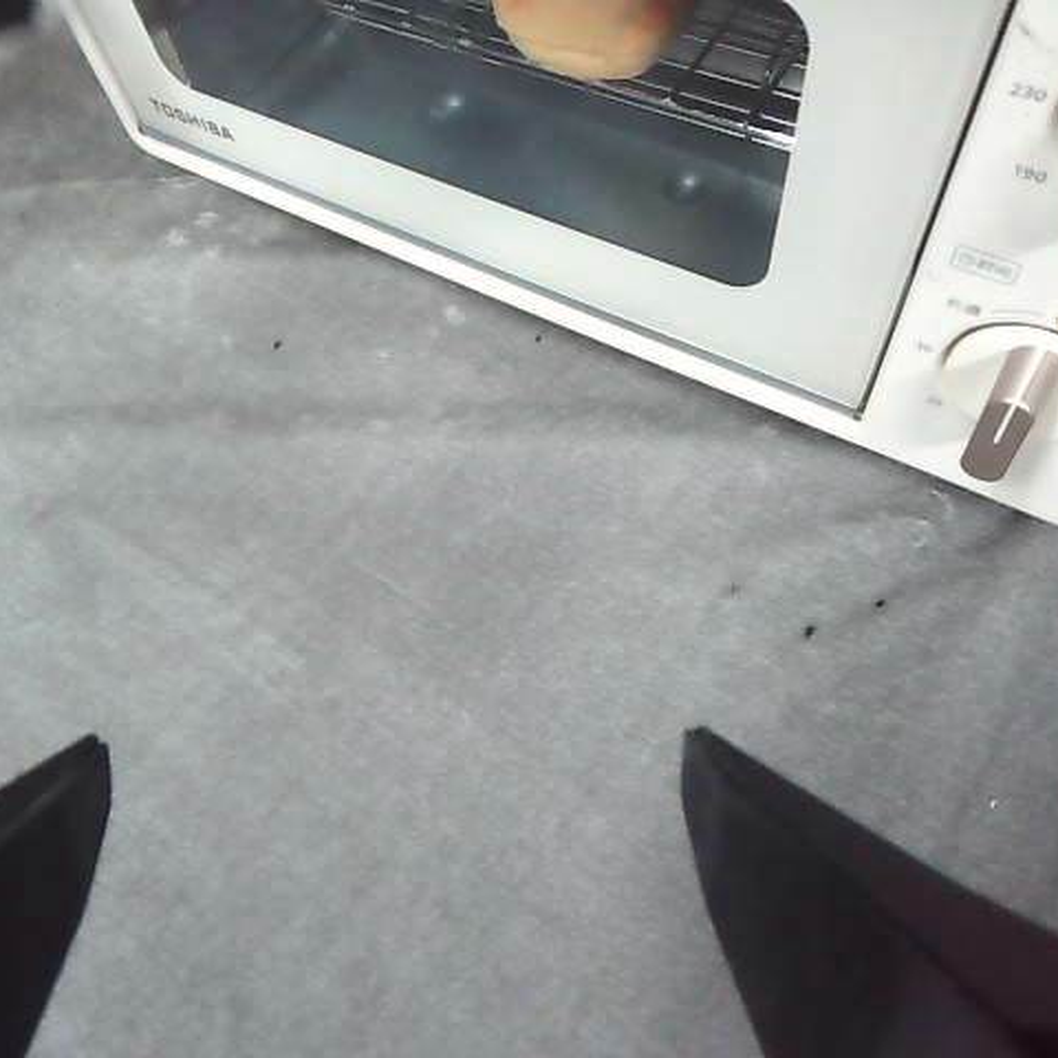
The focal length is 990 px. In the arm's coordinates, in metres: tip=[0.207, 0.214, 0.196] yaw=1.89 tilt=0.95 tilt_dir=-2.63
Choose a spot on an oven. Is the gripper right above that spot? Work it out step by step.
Oven: at (862, 243)
Where the gripper would land: (555, 969)
Gap right in the picture ≈ 0.092 m
Gap up in the picture ≈ 0.138 m
Picture right, in the arm's axes = (cos(yaw), sin(yaw)) = (cos(1.89), sin(1.89)) = (-0.314, 0.949)
Picture up, in the arm's axes = (-sin(yaw), cos(yaw)) = (-0.949, -0.314)
Move = gap right · picture right + gap up · picture up = 0.092 · (-0.314, 0.949) + 0.138 · (-0.949, -0.314) = (-0.160, 0.044) m
Target = tip + move = (0.207, 0.214) + (-0.160, 0.044) = (0.047, 0.258) m
Distance to move = √((-0.160)² + 0.044²) = 0.166 m
Lined up (within 0.02 m)? 0.166 ≥ 0.02, so no
